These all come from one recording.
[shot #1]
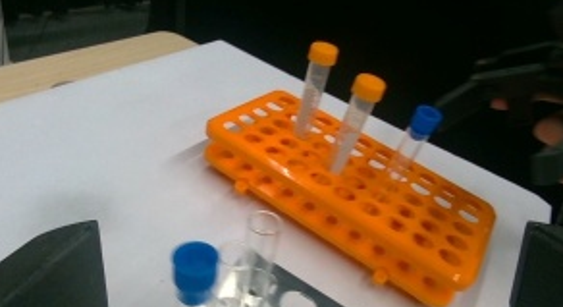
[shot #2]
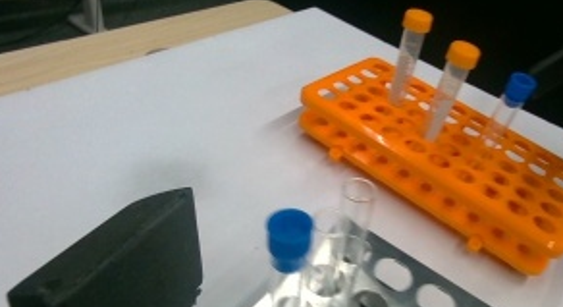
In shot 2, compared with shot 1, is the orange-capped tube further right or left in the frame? Right
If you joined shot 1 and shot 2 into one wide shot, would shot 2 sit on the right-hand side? No
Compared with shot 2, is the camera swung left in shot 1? No
